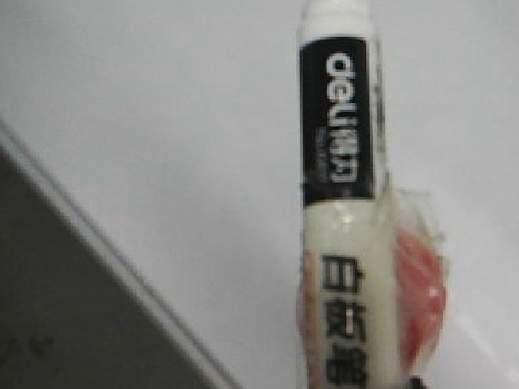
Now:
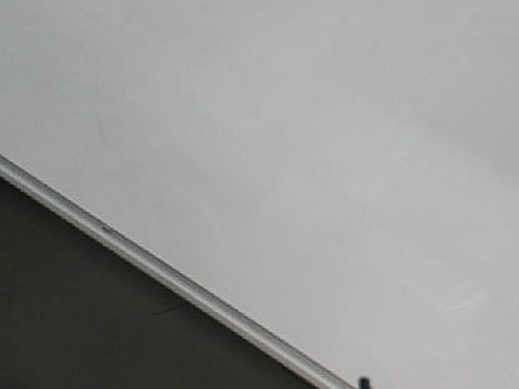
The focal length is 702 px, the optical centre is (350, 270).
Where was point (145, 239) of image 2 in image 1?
[188, 309]
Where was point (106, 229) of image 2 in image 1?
[145, 279]
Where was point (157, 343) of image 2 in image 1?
hidden
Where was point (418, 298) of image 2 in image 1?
out of view
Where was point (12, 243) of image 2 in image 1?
hidden
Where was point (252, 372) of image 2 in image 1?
hidden
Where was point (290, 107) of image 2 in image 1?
hidden
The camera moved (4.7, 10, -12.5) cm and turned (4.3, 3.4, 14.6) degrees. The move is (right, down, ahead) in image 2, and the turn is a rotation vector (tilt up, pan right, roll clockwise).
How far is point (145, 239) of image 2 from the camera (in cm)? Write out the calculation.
In image 1: (188, 309)
Lens distortion: small
Corrected for the turn = (188, 309) rotated by (-4.3, -3.4, -14.6) degrees = (164, 409)
Parallax in y = 409 - 239 = 170 px
Pixels from centre = 409 - 270 = 139 px
Depth = (focal length * move down - pixels from centre * move ahead) / parallax = (702 * 10 - 139 * (-12.5)) / 170 = (7020 - (-1737.5)) / 170 = 8757.5 / 170 = 51.5 cm
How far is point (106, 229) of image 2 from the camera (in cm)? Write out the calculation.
In image 1: (145, 279)
Lens distortion: small
Corrected for the turn = (145, 279) rotated by (-4.3, -3.4, -14.6) degrees = (114, 390)
Parallax in y = 390 - 229 = 161 px
Pixels from centre = 390 - 270 = 120 px
Depth = (focal length * move down - pixels from centre * move ahead) / parallax = (702 * 10 - 120 * (-12.5)) / 161 = (7020 - (-1500)) / 161 = 8520 / 161 = 52.9 cm
